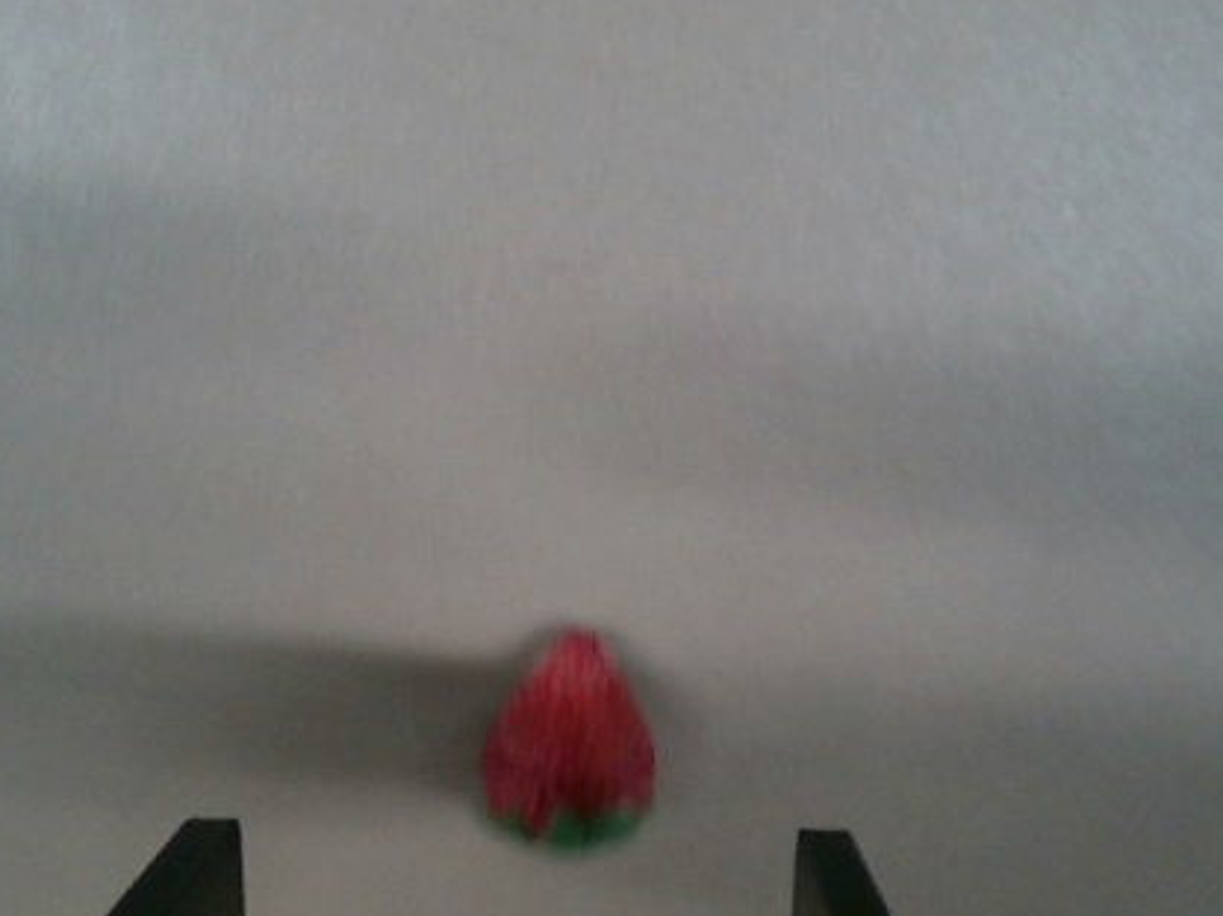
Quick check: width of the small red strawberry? 0.032 m
